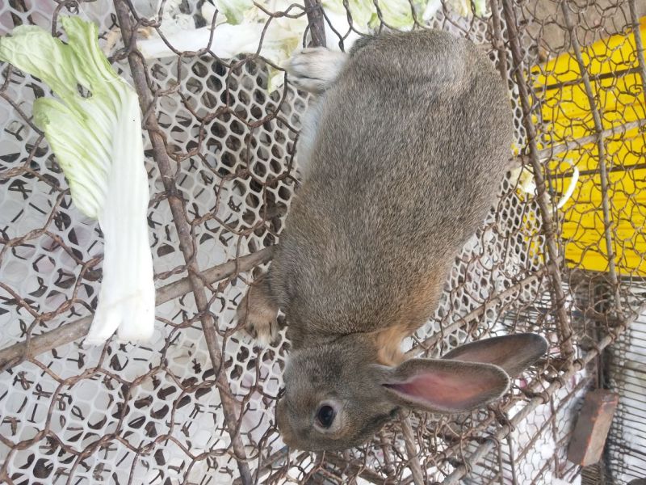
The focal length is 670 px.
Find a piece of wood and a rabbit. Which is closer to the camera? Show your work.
Piece of wood: pixel (593, 427), depth ≈ 96.0 cm
Rabbit: pixel (386, 237), depth ≈ 58.4 cm
Comparison: 58.4 < 96.0
Closer to the camera: rabbit
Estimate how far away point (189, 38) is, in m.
0.57
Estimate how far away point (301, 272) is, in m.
0.60
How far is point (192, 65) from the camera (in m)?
0.62
